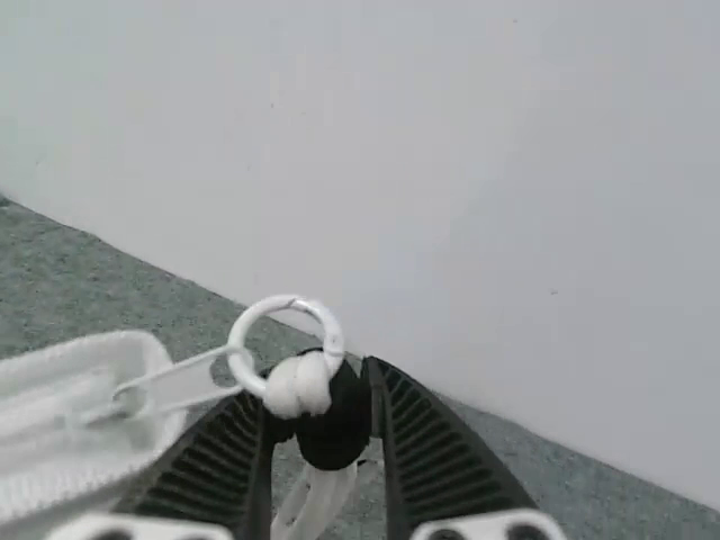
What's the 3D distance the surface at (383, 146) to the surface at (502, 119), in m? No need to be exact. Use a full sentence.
A string stretched from the surface at (383, 146) to the surface at (502, 119) would measure 0.08 m.

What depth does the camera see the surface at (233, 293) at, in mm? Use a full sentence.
The range from the camera to the surface at (233, 293) is 447 mm.

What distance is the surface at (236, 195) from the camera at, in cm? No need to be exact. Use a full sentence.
Measured from the camera, the surface at (236, 195) is 40 cm away.

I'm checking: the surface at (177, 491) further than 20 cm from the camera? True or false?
false

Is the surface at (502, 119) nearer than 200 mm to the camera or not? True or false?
false

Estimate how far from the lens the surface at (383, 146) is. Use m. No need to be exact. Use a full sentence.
Measured from the camera, the surface at (383, 146) is 0.36 m away.

